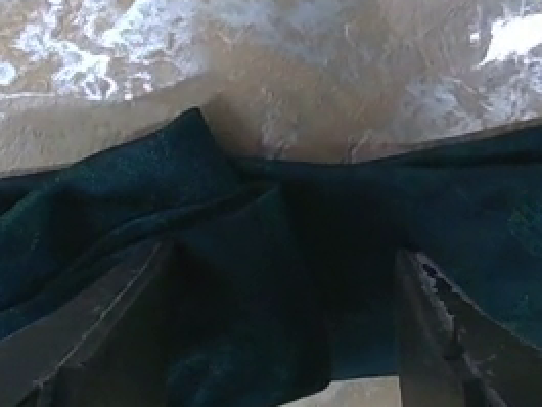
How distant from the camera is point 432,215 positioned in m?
0.153

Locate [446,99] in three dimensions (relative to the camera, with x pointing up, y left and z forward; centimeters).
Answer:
(2.0, -3.3, 14.8)

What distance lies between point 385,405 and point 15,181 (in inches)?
3.67

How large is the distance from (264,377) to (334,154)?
45 millimetres

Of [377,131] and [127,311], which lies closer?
[127,311]

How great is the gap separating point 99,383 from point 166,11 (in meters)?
0.075

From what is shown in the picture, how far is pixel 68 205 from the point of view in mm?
150

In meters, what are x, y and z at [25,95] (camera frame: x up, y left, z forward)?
(0.021, 0.047, 0.156)

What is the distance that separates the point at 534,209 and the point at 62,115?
0.093 meters

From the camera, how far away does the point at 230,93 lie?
152 mm

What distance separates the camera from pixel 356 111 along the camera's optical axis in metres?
0.151

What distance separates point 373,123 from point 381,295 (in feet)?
0.115

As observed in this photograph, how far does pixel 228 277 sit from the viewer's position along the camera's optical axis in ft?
0.492

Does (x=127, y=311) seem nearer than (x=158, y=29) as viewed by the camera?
Yes

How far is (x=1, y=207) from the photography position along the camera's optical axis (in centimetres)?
15.5

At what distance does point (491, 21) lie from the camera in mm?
141

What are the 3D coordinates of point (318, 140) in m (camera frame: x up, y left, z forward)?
(0.012, -0.009, 0.154)

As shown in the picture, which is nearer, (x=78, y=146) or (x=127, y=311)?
(x=127, y=311)

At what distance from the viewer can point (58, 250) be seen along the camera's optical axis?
148 millimetres

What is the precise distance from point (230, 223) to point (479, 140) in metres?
0.050

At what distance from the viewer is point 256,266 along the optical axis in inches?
5.90
